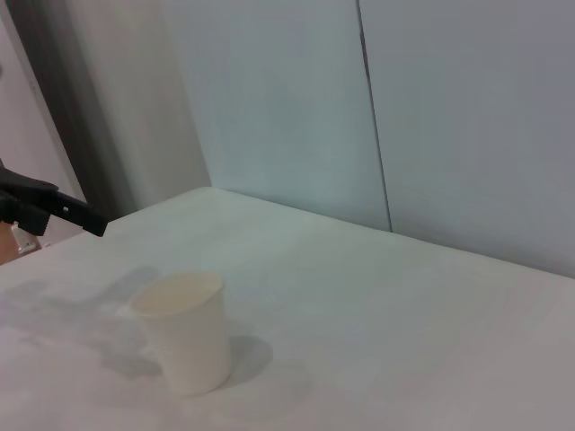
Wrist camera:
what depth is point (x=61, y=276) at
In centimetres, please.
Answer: 72.5 centimetres
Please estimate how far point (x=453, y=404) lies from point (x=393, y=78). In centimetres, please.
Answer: 32.7 centimetres
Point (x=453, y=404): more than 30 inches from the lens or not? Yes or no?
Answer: no
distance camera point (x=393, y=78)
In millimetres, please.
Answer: 559 millimetres
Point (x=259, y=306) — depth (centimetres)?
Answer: 54.9 centimetres
